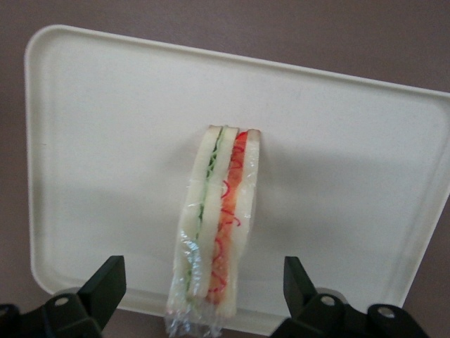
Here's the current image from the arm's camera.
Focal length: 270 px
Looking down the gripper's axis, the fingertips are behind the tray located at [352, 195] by 0.091 metres.
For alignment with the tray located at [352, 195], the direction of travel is right.
